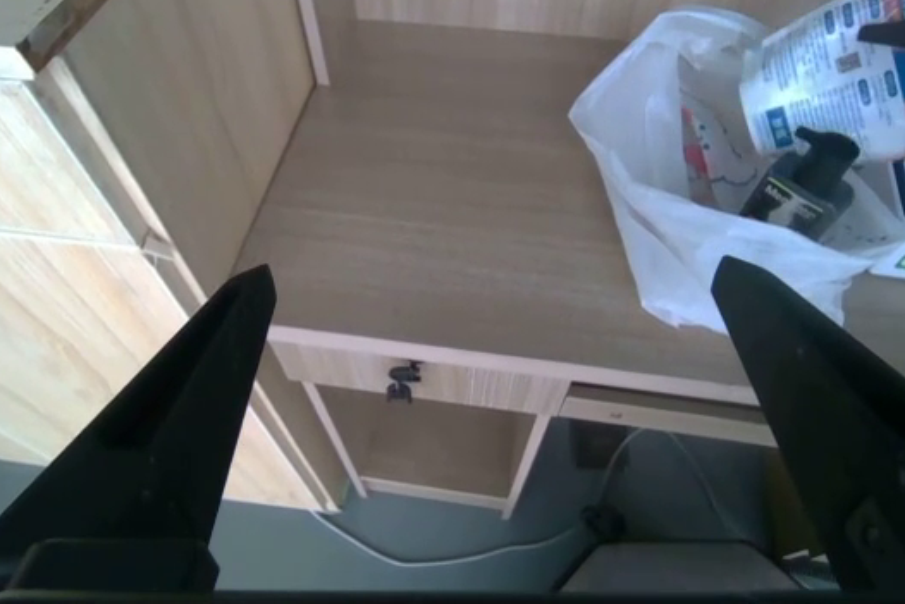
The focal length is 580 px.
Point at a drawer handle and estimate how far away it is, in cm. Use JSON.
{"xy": [406, 372], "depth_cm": 50.2}
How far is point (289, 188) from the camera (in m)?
0.56
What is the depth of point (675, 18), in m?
0.52
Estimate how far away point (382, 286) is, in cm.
50.0
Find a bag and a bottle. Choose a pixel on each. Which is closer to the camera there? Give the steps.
Bag: at (682, 61), depth ≈ 57.4 cm
Bottle: at (800, 200), depth ≈ 43.8 cm
Comparison: 43.8 < 57.4
Closer: bottle
